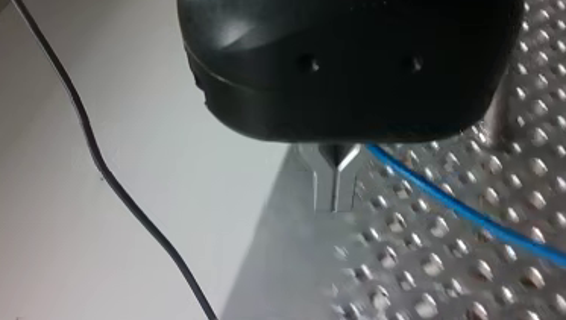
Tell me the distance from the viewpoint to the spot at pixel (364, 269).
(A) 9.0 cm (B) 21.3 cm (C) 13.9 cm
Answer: (B)
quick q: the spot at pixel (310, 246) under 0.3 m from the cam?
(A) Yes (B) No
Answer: (A)
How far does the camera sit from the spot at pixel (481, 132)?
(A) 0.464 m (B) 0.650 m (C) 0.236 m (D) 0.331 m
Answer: (C)
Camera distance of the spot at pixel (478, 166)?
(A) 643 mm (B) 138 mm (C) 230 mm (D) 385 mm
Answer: (C)
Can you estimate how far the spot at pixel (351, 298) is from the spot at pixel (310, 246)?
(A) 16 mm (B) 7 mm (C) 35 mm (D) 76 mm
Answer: (C)
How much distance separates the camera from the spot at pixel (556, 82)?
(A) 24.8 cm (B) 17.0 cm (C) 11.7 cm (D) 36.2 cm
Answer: (A)
